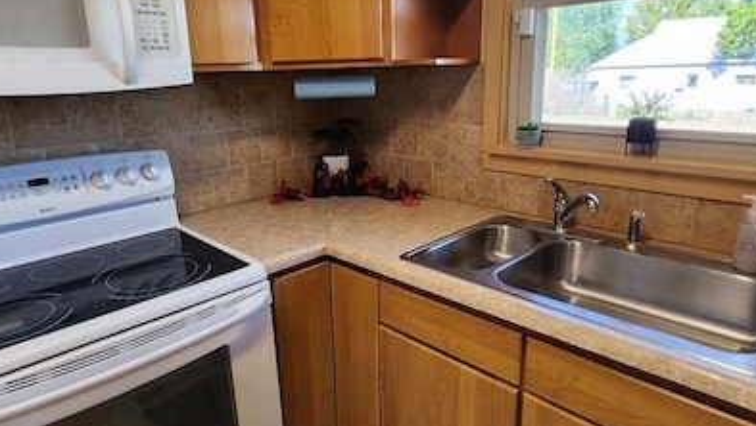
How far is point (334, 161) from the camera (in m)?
1.975
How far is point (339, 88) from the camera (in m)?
1.678
